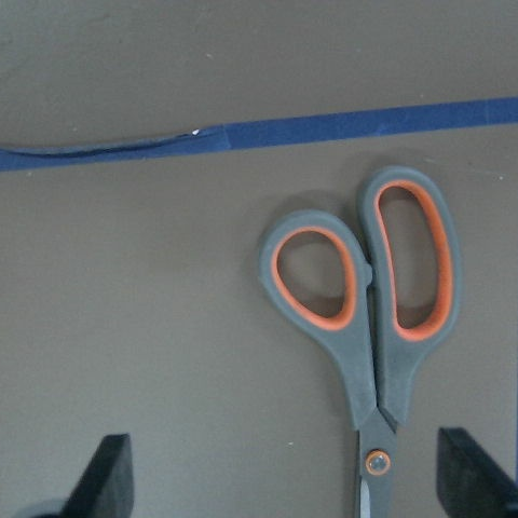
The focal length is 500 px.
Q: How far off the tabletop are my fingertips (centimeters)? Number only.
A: 4.8
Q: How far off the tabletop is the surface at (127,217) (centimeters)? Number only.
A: 0.0
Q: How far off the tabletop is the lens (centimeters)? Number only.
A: 19.4
